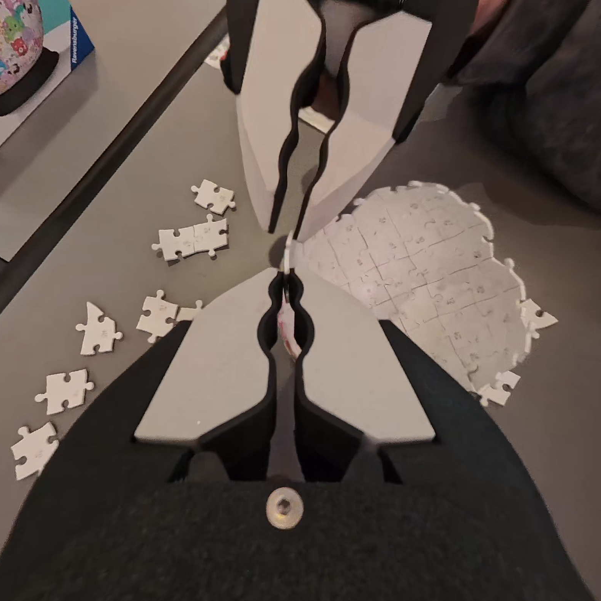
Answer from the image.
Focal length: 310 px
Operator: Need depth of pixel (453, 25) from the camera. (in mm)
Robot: Approximately 112 mm
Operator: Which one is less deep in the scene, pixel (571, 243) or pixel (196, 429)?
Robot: Pixel (196, 429)
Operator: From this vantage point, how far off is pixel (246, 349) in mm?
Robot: Approximately 84 mm
